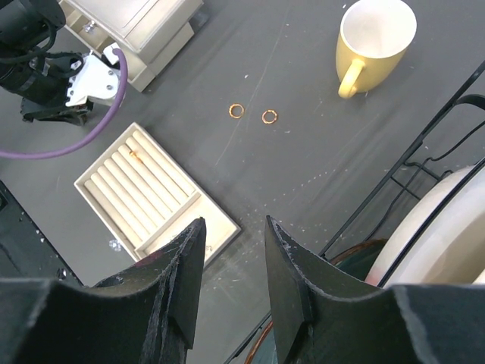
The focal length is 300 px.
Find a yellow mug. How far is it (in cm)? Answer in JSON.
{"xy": [377, 28], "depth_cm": 36.4}
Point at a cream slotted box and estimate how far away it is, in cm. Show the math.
Position in the image: (139, 191)
Edges: (120, 241), (187, 176)
Size in pixels = √((187 - 120)² + (241 - 176)²) = 93 px
Real size ≈ 13.4 cm
Distance from the camera = focal length × real size / size in pixels = 300 × 13.4 / 93 = 43.2 cm
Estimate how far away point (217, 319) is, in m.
0.401
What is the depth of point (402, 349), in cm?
3.3
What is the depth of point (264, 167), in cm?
43.0
